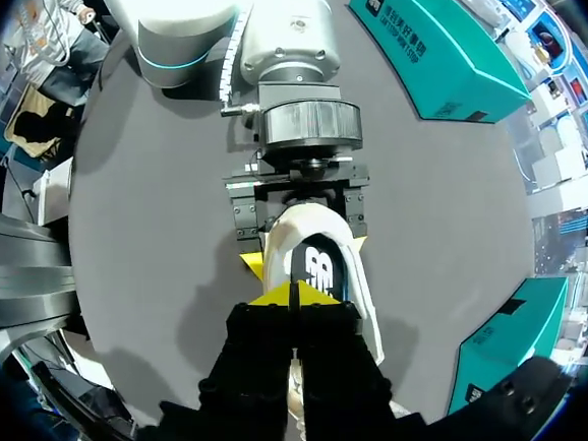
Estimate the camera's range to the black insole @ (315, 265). 20.2cm.
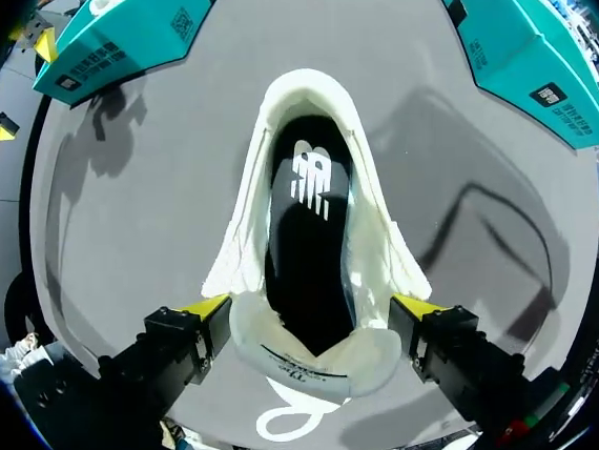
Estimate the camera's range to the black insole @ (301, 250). 16.8cm.
